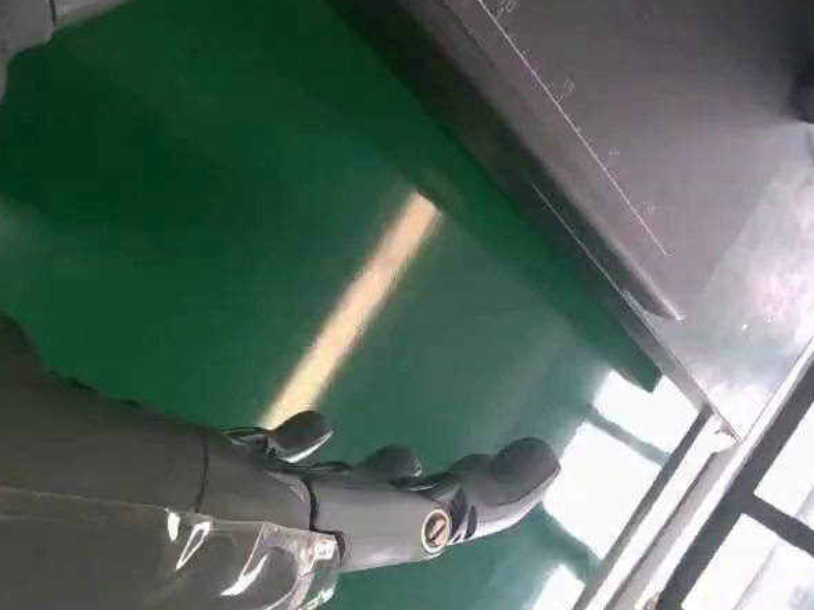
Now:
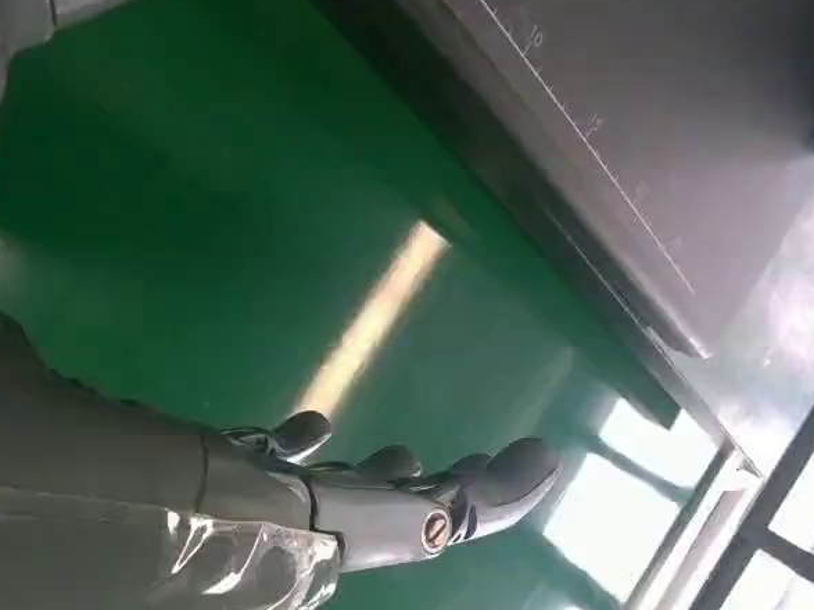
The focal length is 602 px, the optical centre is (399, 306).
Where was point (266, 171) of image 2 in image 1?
[258, 140]
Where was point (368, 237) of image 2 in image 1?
[356, 205]
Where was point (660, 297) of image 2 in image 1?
[637, 262]
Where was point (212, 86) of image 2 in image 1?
[205, 58]
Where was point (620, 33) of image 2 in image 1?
[595, 6]
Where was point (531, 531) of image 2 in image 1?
hidden
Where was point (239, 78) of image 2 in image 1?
[230, 50]
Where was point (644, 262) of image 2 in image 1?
[621, 228]
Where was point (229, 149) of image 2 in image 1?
[222, 119]
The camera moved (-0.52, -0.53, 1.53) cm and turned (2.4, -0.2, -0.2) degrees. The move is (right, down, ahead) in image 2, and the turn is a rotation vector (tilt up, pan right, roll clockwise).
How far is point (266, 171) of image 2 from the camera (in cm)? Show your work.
In image 1: (258, 140)
Lens distortion: small
With the camera's turn undone = (258, 140) rotated by (-2.4, 0.2, 0.2) degrees = (262, 166)
Shift in y = 166 - 171 = -5 px, too small to triangulate
Depth by eye ≈ 26.4 cm
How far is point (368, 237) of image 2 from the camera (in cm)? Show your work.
In image 1: (356, 205)
Lens distortion: small
With the camera's turn undone = (356, 205) rotated by (-2.4, 0.2, 0.2) degrees = (359, 231)
Shift in x = 359 - 368 = -9 px, too small to triangulate
Depth by eye ≈ 30.6 cm
